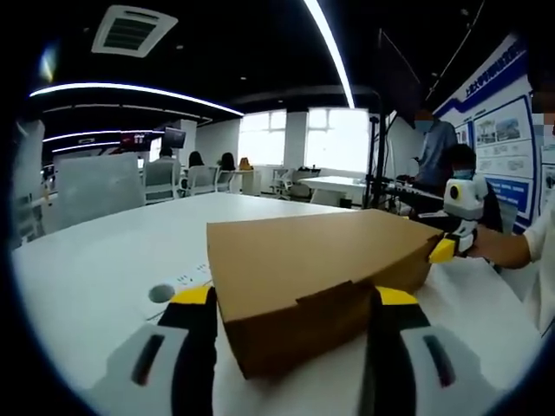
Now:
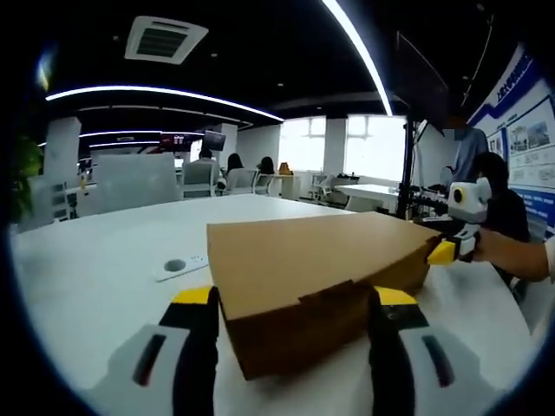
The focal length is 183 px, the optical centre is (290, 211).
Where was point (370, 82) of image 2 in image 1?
[335, 76]
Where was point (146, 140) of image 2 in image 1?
[106, 141]
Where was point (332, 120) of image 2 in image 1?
[293, 113]
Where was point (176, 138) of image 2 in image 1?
[136, 137]
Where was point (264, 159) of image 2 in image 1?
[225, 155]
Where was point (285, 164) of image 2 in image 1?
[245, 159]
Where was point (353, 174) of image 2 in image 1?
[314, 167]
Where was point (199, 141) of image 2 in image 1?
[159, 139]
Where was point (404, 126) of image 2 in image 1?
[370, 119]
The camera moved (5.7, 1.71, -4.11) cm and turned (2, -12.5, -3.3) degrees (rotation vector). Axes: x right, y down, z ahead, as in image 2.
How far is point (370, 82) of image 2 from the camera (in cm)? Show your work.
Same point in image 1: (335, 76)
Lens distortion: too large to triangulate
Depth by eye ≈ 280.2 cm
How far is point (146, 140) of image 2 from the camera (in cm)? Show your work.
Same point in image 1: (106, 141)
Lens distortion: too large to triangulate
Depth by eye ≈ 411.2 cm
